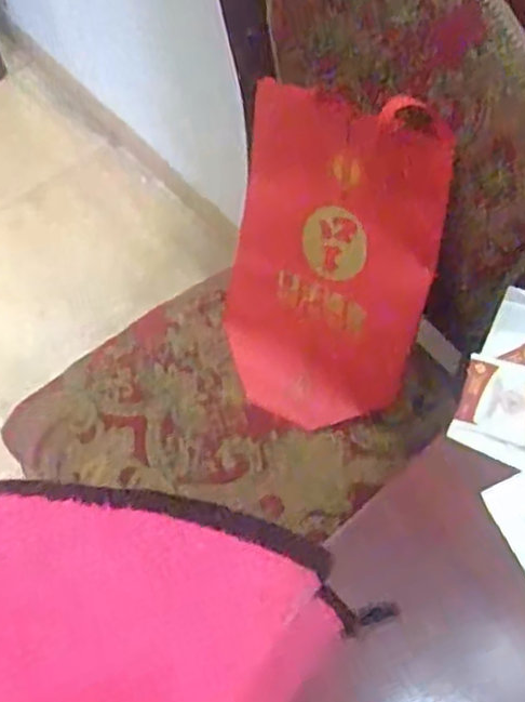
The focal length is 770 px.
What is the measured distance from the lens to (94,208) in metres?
2.006

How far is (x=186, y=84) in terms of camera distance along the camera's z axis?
6.389 feet

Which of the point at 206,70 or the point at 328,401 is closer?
the point at 328,401

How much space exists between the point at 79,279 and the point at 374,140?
1347 mm

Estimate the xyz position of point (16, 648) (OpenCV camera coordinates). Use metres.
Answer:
(-0.064, 0.078, 0.212)

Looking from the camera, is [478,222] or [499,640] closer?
[499,640]

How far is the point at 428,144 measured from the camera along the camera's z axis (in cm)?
78.8

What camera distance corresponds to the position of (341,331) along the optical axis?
0.942 meters

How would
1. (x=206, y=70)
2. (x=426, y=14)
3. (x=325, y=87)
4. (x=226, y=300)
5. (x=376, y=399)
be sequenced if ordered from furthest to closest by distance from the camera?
(x=206, y=70), (x=226, y=300), (x=376, y=399), (x=325, y=87), (x=426, y=14)

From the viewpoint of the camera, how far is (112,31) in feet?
6.144

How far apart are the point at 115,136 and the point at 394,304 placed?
1367 millimetres

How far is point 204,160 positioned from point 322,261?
110.6cm

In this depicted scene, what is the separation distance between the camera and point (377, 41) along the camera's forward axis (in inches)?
30.46

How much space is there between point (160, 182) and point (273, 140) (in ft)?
3.714

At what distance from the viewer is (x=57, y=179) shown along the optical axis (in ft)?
6.553

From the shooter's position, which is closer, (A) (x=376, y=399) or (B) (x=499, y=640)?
(B) (x=499, y=640)

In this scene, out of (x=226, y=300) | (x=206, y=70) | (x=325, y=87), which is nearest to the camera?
(x=325, y=87)

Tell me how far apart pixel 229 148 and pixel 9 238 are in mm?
613

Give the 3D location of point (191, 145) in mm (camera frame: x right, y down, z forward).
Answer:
(-182, -529, 1973)

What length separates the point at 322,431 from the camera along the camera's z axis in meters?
0.957

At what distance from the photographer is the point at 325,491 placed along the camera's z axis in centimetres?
93.6

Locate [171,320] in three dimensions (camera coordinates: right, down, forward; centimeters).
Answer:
(-12.3, -4.1, 104.9)

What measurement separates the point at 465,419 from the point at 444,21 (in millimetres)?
379
